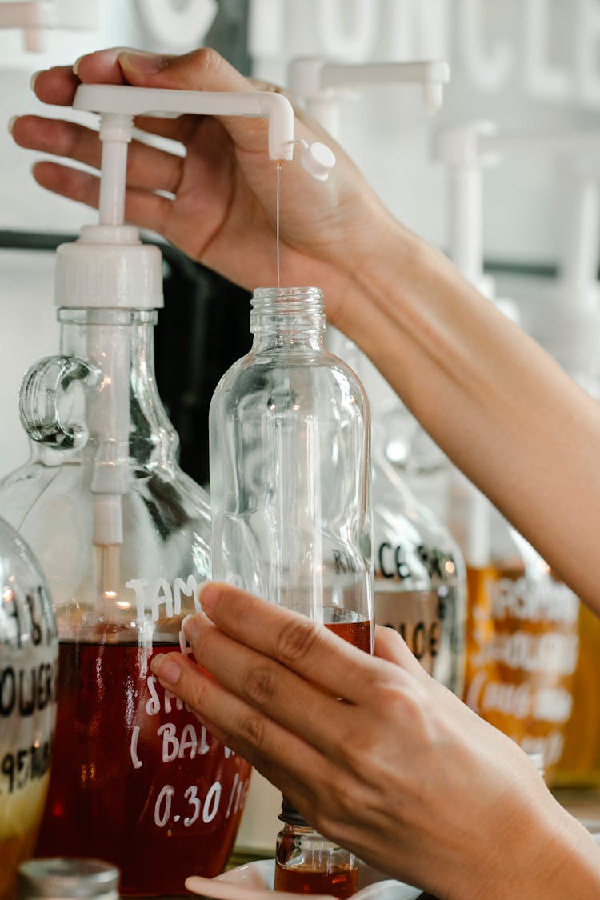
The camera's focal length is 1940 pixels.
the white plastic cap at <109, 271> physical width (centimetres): 4.6
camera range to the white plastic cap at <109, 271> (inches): 32.6
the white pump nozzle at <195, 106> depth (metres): 0.822
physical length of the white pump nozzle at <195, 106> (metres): 0.092
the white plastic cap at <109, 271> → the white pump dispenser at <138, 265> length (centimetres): 1.4
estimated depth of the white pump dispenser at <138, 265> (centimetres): 83.6
